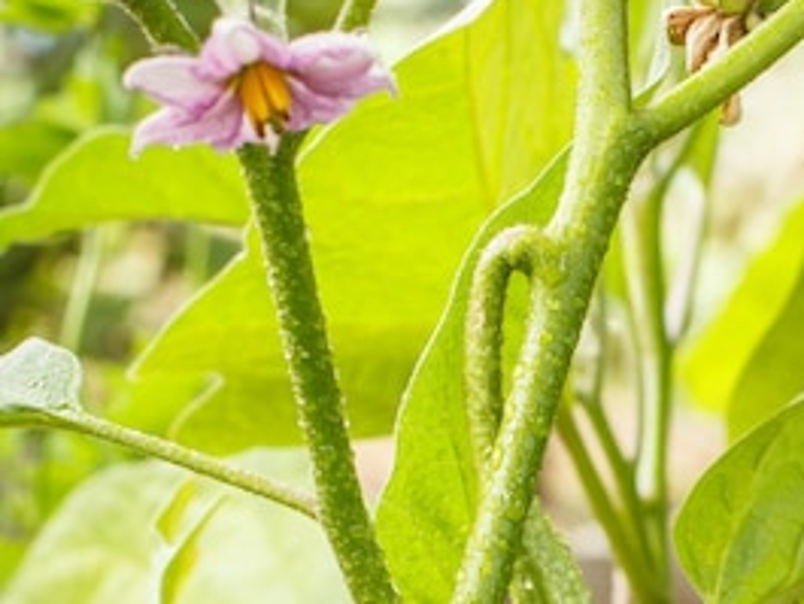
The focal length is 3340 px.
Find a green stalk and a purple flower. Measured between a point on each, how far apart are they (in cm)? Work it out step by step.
Green stalk: at (326, 408), depth ≈ 53.9 cm
Purple flower: at (253, 86), depth ≈ 50.1 cm
Offset across the image ≈ 4.5 cm
Depth offset = 53.9 - 50.1 = 3.8 cm
Distance = √(offset across the image² + depth offset²) = √(4.5² + 3.8²) = 5.9 cm
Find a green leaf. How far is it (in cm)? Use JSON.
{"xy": [389, 207], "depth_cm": 73.4}
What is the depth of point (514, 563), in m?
0.569
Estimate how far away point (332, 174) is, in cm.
71.0
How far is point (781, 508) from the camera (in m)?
0.672
